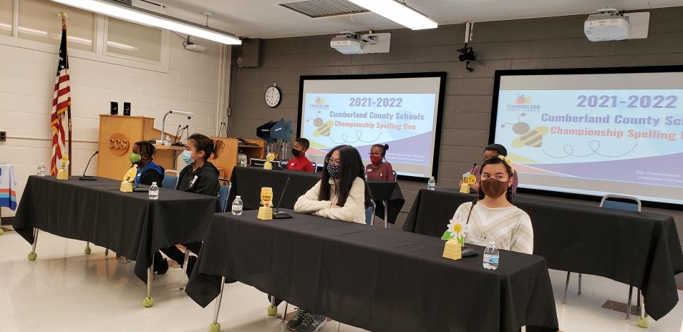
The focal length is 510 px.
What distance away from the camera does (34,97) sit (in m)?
6.05

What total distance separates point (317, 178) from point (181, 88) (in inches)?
142

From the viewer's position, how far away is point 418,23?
5417 mm

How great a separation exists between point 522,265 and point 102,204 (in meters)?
2.88

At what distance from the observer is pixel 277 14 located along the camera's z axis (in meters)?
6.40

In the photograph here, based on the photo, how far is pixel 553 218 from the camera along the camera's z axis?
13.0 ft

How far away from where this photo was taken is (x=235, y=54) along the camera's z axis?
8.50 metres

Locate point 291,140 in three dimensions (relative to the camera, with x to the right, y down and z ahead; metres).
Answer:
(-0.77, -0.39, 7.82)

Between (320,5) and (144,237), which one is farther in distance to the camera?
(320,5)

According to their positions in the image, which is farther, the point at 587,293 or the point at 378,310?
the point at 587,293

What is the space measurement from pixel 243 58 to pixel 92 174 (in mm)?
2971

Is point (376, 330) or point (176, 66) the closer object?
point (376, 330)

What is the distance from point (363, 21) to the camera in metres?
6.49

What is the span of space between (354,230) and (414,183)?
4.16 metres

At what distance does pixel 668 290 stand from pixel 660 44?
2.93m

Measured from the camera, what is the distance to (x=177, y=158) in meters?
7.11

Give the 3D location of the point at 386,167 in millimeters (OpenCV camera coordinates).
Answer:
(531, 12, 5918)

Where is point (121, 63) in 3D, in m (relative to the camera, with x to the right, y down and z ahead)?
(-2.99, -1.39, 6.88)

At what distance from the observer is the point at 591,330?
343 cm

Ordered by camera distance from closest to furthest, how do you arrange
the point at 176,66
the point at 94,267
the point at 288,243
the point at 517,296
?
1. the point at 517,296
2. the point at 288,243
3. the point at 94,267
4. the point at 176,66

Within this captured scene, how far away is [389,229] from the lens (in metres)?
2.77

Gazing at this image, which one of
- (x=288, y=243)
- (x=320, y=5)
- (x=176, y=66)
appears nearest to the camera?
(x=288, y=243)

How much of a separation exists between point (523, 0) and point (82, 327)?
15.6 ft
